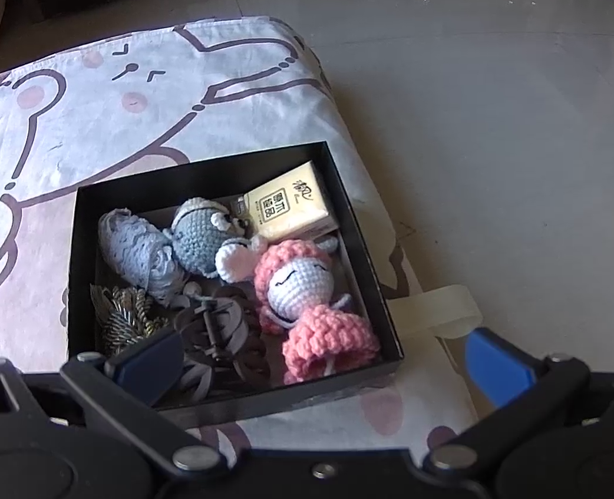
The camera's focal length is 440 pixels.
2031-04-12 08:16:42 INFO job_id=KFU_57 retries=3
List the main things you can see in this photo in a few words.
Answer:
Crocheted toys, hair clip, tissue packet, scrunched fabric, tassel, open box, patterned cloth, gripper.
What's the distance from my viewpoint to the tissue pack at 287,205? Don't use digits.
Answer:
thirty-three centimetres
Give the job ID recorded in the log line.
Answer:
The job ID in the log line is KFU_57.
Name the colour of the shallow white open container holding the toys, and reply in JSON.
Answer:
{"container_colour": "black", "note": "The open container is black, not white."}
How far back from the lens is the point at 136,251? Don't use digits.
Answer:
thirty centimetres
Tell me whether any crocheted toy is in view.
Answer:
Yes, there are crocheted toys in view.
